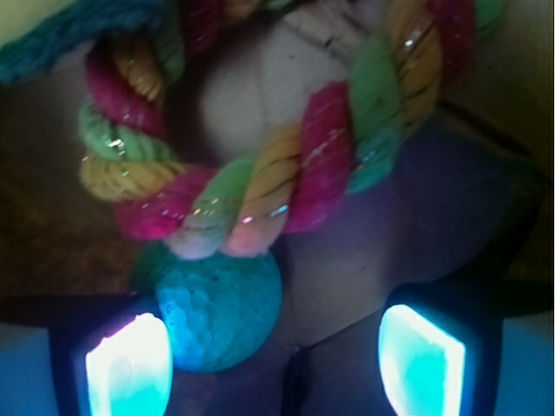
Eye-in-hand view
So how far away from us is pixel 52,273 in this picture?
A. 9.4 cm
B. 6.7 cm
A.
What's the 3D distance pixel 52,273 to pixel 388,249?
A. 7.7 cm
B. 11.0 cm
B.
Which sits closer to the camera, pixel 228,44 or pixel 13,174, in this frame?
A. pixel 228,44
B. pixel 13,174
A.
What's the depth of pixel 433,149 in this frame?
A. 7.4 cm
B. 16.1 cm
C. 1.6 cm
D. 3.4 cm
A.
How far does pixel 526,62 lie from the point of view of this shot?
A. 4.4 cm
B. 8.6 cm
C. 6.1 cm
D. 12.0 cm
C.
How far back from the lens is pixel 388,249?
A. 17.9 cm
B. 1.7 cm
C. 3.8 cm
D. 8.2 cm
D.
